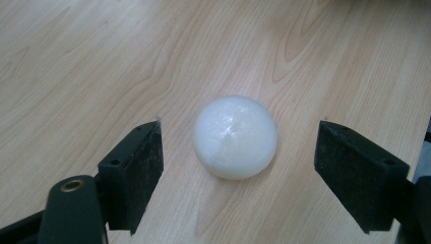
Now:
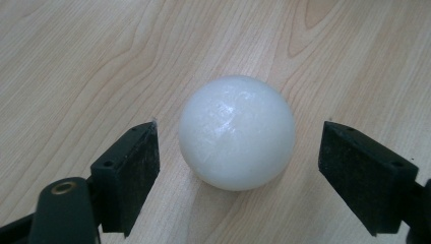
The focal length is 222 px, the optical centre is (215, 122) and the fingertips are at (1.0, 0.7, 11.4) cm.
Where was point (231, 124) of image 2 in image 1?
[231, 129]
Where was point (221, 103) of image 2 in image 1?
[223, 114]
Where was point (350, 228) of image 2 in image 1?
[322, 209]
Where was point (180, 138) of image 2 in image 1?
[194, 141]
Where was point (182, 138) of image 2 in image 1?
[195, 140]
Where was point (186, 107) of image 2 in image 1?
[197, 118]
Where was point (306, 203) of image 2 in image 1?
[289, 191]
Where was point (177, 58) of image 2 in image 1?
[188, 83]
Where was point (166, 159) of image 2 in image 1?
[180, 160]
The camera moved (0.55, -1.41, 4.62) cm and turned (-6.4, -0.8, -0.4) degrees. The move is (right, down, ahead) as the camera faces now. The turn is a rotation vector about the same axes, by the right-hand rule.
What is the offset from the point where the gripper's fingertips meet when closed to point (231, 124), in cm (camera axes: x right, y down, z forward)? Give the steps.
Match in image 1: (231, 129)
Lens distortion: small
With the camera's turn undone = (231, 129) rotated by (6.4, 0.8, 0.4) degrees = (234, 104)
Disparity in y = 104 - 124 = -20 px
Pixels from centre = 104 - 122 = -18 px
Depth = (focal length * move down - pixels from centre * move ahead) / disparity = (222 * (-1.41) - (-18) * 4.62) / (-20) = (-313.02 - (-83.16)) / (-20) = -229.86 / (-20) = 11.5 cm
Right of the camera = (x - centre x) * depth / focal length = (231 - 215) * 11.5 / 222 = 0.8 cm
Down from the camera = (y - centre y) * depth / focal length = (124 - 122) * 11.5 / 222 = 0.1 cm
From the fingertips = (right, down, depth) - fingertips = (0.8, 0.1, 11.5) - (1.0, 0.7, 11.4) = (-0.2, -0.6, 0.1) cm
If I closed now, would that point be between the fingertips? yes
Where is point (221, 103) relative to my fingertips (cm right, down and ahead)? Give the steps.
Match in image 1: (223, 114)
Lens distortion: small
With the camera's turn undone = (223, 114) rotated by (6.4, 0.8, 0.4) degrees = (226, 89)
Disparity in y = 89 - 103 = -14 px
Pixels from centre = 89 - 122 = -33 px
Depth = (focal length * move down - pixels from centre * move ahead) / disparity = (222 * (-1.41) - (-33) * 4.62) / (-14) = (-313.02 - (-152.46)) / (-14) = -160.56 / (-14) = 11.5 cm
Right of the camera = (x - centre x) * depth / focal length = (221 - 215) * 11.5 / 222 = 0.3 cm
Down from the camera = (y - centre y) * depth / focal length = (103 - 122) * 11.5 / 222 = -1.0 cm
From the fingertips = (right, down, depth) - fingertips = (0.3, -1.0, 11.5) - (1.0, 0.7, 11.4) = (-0.7, -1.7, 0.1) cm
If I closed now, would that point be between the fingertips? maybe
